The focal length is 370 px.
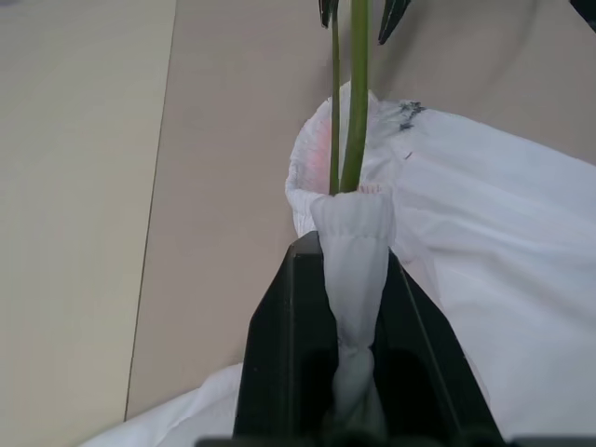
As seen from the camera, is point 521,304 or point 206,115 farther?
point 206,115

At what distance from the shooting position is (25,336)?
27.2 cm

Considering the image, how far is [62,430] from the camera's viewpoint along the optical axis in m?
0.229

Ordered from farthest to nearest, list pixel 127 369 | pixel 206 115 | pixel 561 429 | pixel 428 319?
pixel 206 115 > pixel 127 369 > pixel 561 429 > pixel 428 319

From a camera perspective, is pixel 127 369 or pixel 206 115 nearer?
pixel 127 369

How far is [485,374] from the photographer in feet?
0.605

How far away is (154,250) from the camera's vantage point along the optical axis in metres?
0.275

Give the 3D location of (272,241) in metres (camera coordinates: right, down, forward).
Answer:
(-0.018, 0.012, 0.252)

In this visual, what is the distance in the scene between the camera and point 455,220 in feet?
0.735

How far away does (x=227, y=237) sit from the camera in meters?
0.263

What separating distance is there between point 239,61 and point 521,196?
28.3 centimetres

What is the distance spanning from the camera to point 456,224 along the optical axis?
8.77 inches

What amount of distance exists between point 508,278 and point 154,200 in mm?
261

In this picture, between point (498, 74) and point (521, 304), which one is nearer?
point (521, 304)

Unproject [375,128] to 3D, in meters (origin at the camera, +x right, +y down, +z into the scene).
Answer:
(0.056, -0.069, 0.265)

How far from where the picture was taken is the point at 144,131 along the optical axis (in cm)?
35.2

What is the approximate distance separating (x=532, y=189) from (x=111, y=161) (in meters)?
0.345

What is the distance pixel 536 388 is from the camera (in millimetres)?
176

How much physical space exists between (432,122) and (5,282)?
1.210 feet

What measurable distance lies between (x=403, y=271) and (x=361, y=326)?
14 millimetres

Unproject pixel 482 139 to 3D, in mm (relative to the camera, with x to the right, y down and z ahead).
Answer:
(121, -57, 241)

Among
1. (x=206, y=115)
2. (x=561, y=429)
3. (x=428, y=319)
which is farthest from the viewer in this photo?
(x=206, y=115)

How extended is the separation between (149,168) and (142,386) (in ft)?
0.599
